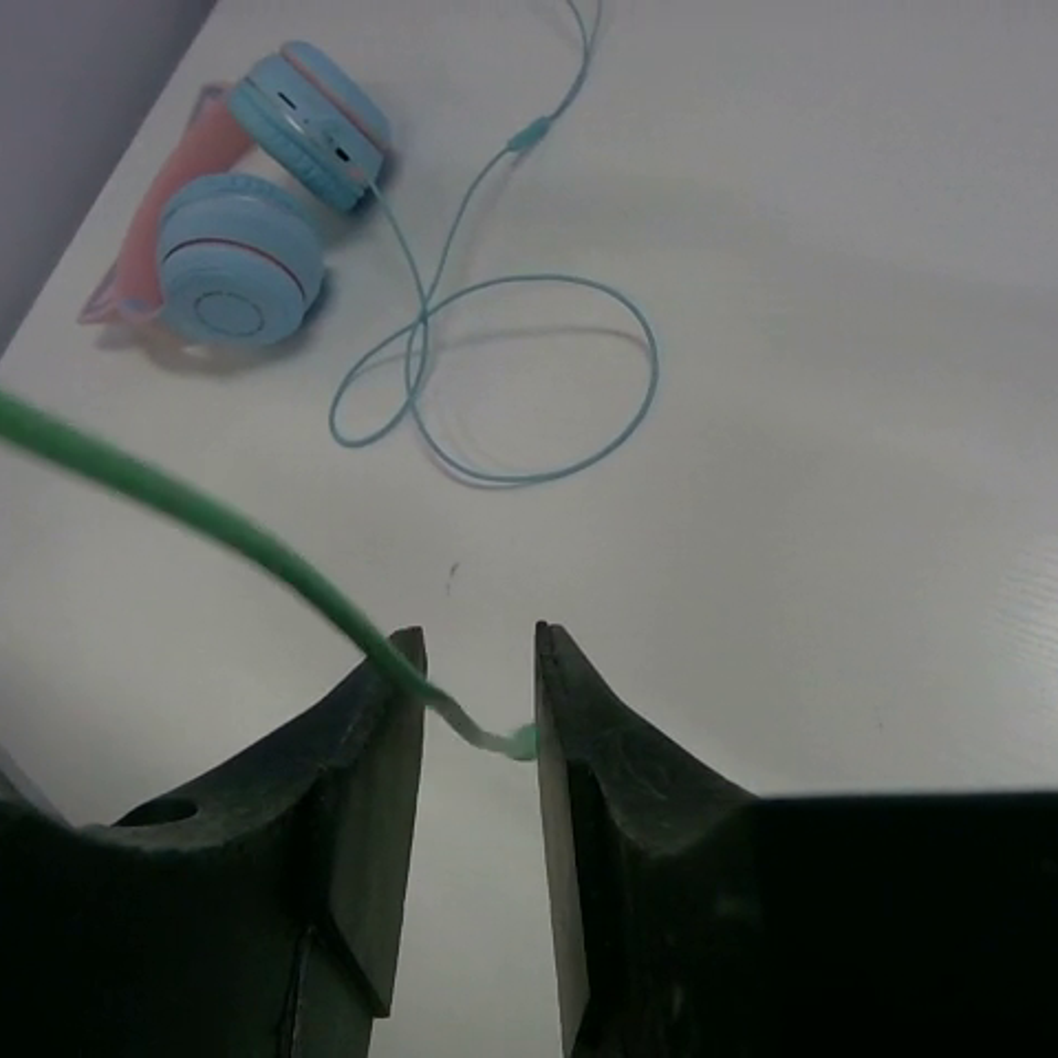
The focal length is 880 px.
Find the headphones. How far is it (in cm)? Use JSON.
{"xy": [223, 252], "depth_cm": 39.1}
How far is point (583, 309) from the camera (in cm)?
37.0
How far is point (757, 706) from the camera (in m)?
0.281
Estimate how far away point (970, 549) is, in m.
0.267
